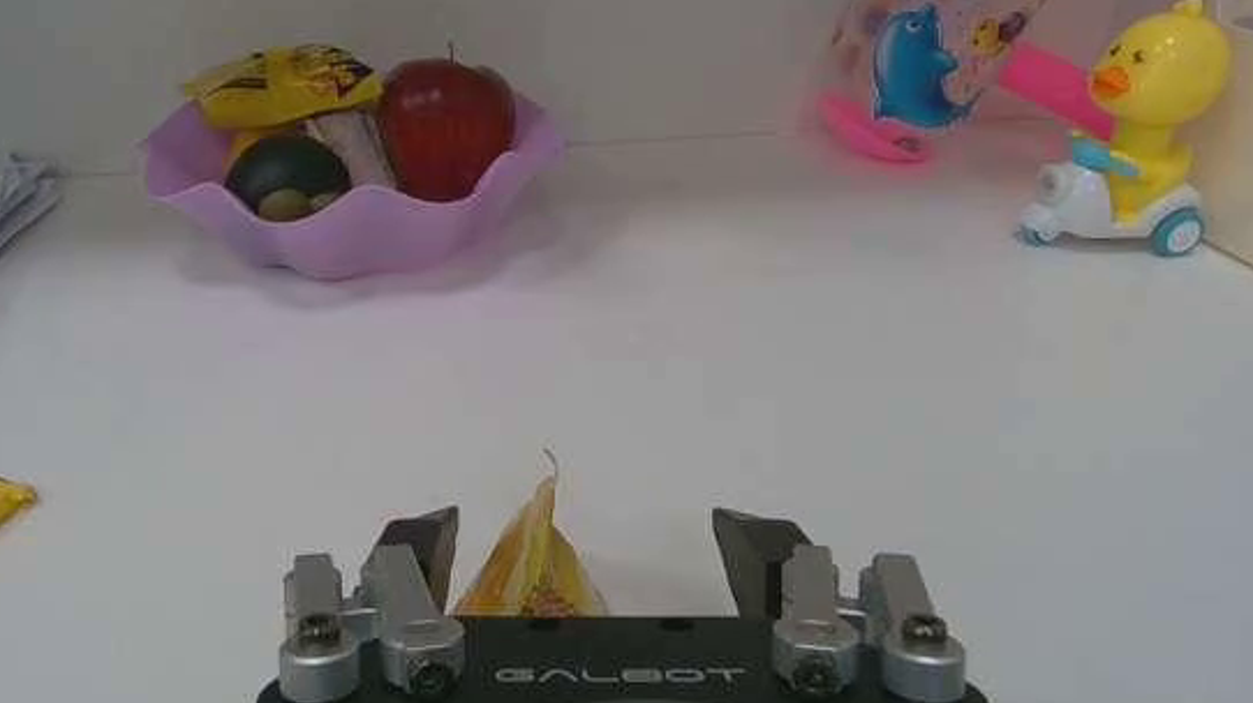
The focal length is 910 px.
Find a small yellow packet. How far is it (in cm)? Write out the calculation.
Position in the image: (269, 86)
Edge pixels: (198, 105), (365, 66)
Apparent size = √((365 - 198)² + (105 - 66)²) = 171 px
True size ≈ 8.7 cm
Depth = focal length × true size / apparent size = 910 × 8.7 / 171 = 46.3 cm
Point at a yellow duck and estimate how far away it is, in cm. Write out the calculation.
Position in the image: (1163, 70)
Edge pixels: (1150, 17), (1180, 181)
Apparent size = √((1180 - 1150)² + (181 - 17)²) = 167 px
True size ≈ 8.4 cm
Depth = focal length × true size / apparent size = 910 × 8.4 / 167 = 45.8 cm
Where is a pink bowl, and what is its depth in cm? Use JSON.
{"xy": [377, 230], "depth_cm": 41.4}
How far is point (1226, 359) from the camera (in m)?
0.387
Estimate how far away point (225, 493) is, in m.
0.316
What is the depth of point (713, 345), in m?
0.400
